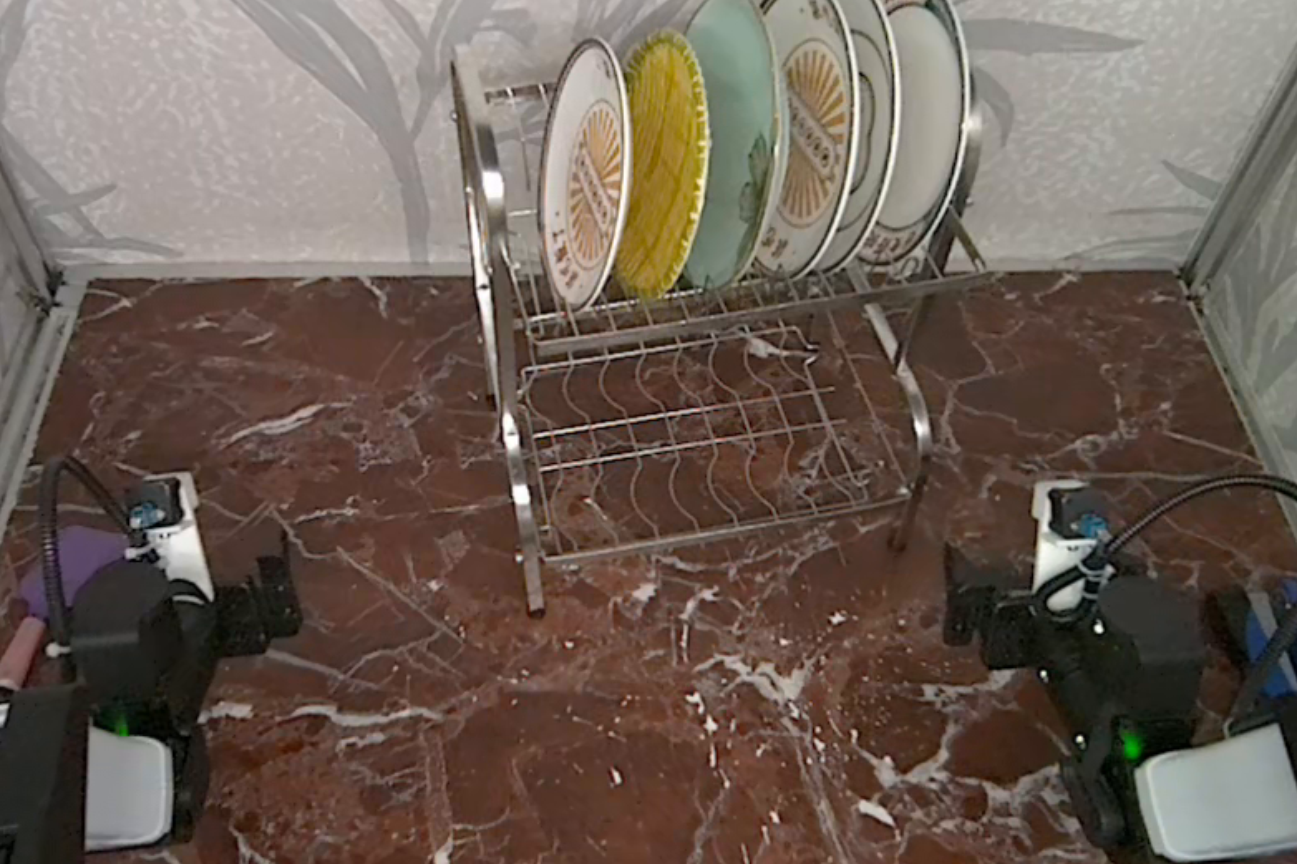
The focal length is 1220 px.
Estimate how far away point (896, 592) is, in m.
1.009
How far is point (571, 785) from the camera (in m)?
0.905
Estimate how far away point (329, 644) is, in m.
0.985
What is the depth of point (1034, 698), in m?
0.951
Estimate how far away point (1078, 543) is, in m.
0.815
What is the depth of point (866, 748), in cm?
92.3
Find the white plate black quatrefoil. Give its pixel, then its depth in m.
(861, 7), 0.753 m
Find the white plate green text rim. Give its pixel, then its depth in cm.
(932, 141), 79.5 cm
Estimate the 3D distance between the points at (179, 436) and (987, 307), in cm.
79.5
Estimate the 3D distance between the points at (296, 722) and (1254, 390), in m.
0.959
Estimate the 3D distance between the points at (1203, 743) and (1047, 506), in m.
0.214
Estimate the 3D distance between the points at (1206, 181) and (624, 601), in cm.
72.5
